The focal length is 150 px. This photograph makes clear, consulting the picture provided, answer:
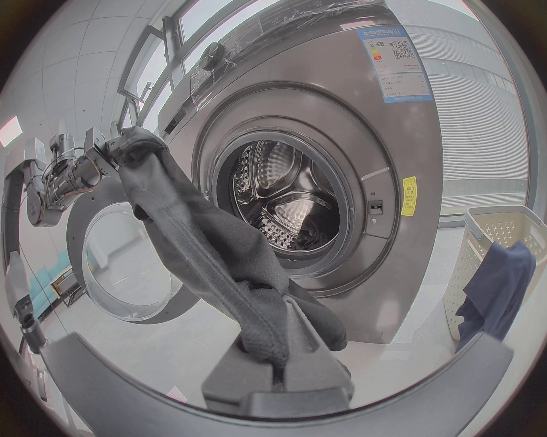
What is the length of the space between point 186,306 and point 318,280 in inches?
15.58

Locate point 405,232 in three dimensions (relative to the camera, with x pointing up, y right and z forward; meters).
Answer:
(-0.021, 0.190, 0.170)

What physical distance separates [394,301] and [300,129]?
364 mm

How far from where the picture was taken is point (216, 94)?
0.685ft

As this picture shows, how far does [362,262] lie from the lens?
231 mm

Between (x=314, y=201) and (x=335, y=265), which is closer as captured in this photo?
(x=335, y=265)

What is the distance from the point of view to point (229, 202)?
394 mm

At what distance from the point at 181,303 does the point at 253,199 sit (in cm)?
48.4

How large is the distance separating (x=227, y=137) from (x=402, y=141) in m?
0.281

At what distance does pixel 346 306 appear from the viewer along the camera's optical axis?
290mm

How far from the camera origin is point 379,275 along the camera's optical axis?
21.9cm

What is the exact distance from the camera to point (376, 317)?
0.853 ft

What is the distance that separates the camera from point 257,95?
0.190m

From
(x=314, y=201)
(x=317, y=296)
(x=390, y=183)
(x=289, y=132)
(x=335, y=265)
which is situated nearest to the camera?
(x=390, y=183)

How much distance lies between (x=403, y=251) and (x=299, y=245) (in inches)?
12.14

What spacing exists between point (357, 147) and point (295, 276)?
0.285 m

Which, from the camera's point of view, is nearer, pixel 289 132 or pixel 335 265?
pixel 289 132

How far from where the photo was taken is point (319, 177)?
0.477 meters

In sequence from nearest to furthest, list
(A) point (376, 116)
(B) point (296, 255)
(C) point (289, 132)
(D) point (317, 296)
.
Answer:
(A) point (376, 116) < (C) point (289, 132) < (D) point (317, 296) < (B) point (296, 255)

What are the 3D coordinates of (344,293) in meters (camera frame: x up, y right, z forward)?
(-0.159, 0.149, 0.274)

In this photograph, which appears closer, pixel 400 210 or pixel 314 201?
pixel 400 210

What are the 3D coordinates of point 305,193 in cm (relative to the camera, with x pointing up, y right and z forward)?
(9.1, 11.4, 53.3)

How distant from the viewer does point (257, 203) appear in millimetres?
622
